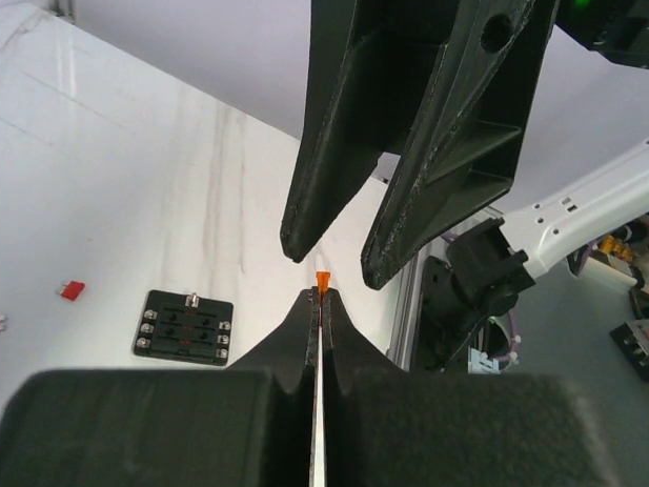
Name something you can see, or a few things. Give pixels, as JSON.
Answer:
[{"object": "small translucent orange fuse", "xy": [324, 281]}]

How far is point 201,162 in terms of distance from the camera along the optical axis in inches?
22.30

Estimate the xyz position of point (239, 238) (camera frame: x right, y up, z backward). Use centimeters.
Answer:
(-10.4, 0.6, -50.3)

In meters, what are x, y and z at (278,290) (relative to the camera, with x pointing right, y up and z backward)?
(-0.053, -0.054, -0.472)

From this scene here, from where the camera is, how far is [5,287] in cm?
36.5

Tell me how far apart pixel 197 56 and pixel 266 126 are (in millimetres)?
164

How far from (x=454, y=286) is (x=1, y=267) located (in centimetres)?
46.9

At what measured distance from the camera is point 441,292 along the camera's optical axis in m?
0.520

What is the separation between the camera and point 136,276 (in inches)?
16.49

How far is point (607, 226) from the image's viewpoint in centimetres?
39.2

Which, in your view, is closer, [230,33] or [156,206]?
[156,206]

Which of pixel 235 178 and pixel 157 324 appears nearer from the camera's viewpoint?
pixel 157 324

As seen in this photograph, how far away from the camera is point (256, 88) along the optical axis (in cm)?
67.7

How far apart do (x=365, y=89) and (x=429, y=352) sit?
400 millimetres

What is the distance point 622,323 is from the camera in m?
0.686

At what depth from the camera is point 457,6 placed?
5.00 inches

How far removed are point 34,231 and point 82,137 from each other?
165 mm

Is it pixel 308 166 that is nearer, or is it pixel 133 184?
pixel 308 166
